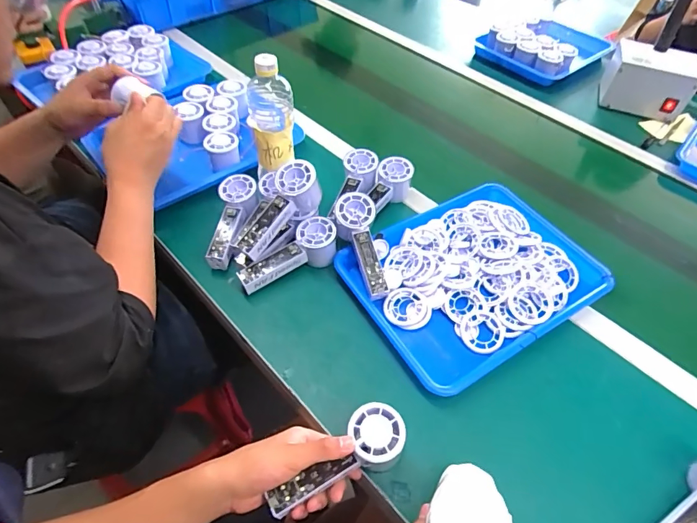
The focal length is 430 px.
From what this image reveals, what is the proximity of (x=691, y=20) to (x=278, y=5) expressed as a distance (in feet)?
3.61

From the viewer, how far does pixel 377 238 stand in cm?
64.3

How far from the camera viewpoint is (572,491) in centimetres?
47.1

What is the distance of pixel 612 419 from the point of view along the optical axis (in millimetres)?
513

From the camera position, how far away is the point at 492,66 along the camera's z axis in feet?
3.49

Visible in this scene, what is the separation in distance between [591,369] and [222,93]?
76.6 cm

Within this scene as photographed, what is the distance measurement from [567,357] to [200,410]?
0.70m

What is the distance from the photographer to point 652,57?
96.9 centimetres

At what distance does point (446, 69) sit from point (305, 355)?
85.0cm

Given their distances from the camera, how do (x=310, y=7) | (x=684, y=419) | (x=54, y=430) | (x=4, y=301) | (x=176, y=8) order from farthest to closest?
(x=310, y=7)
(x=176, y=8)
(x=54, y=430)
(x=684, y=419)
(x=4, y=301)

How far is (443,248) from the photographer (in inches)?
25.34

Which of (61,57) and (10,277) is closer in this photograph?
(10,277)

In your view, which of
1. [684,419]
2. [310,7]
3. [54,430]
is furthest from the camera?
[310,7]

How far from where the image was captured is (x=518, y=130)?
1.14 m

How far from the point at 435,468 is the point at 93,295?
0.41 metres

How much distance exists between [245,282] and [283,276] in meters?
0.06

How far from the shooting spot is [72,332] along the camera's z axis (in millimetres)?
415

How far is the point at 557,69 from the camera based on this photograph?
0.99 meters

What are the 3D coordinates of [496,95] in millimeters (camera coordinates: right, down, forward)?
(359, -405, 1038)

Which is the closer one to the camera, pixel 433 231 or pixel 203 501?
pixel 203 501

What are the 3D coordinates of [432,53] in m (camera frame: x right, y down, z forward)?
(0.213, -0.528, 1.084)

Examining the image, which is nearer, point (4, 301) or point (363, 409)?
point (4, 301)

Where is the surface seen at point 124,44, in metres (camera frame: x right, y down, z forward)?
(-0.473, -0.460, 0.904)
